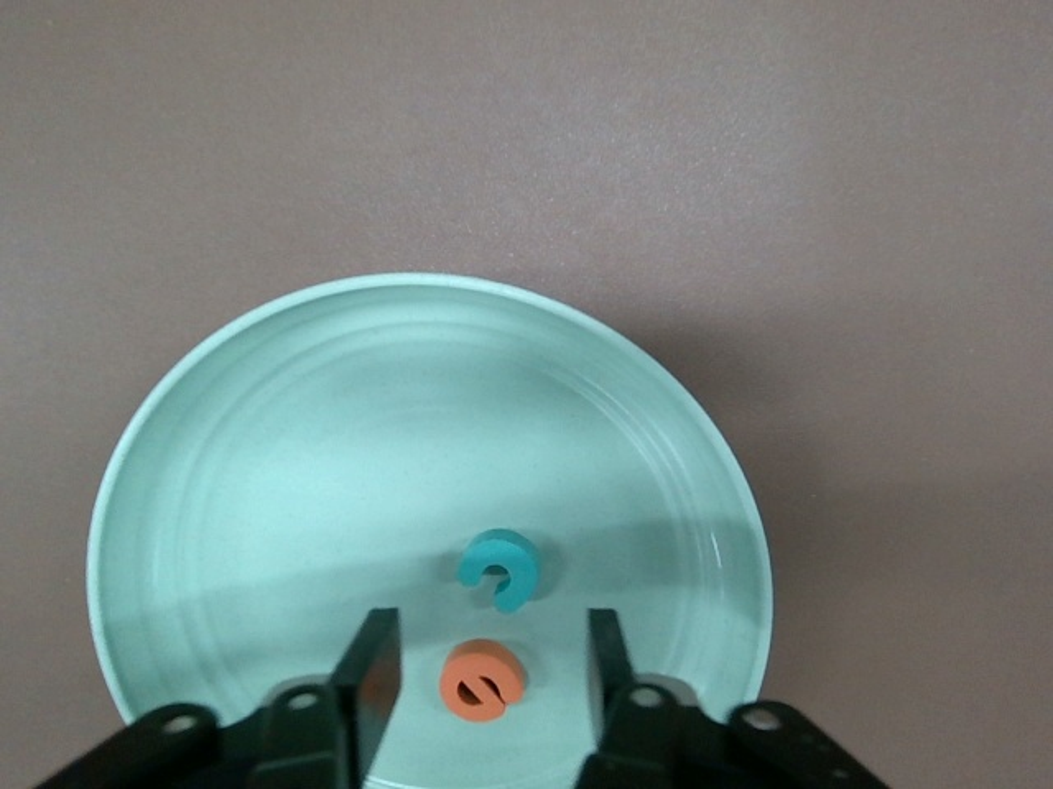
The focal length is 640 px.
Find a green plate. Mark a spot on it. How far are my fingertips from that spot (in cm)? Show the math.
Where the fingertips would meet: pixel (491, 642), depth ≈ 16.4 cm
Green plate: pixel (305, 477), depth ≈ 19.7 cm
Forward = object depth - fingertip depth = 19.7 - 16.4 = 3.3 cm
Right of the fingertips ≈ -6.0 cm
Down from the fingertips ≈ -3.9 cm
Distance = sqrt(forward^2 + right^2 + down^2) = sqrt(3.3^2 + (-6.0)^2 + (-3.9)^2) = 7.9 cm
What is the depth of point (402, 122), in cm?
18.3
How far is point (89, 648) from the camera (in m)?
0.217
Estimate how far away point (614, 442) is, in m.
0.189
